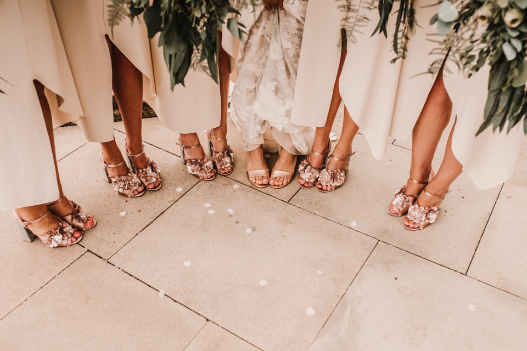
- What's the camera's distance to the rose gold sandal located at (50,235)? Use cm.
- about 164 centimeters
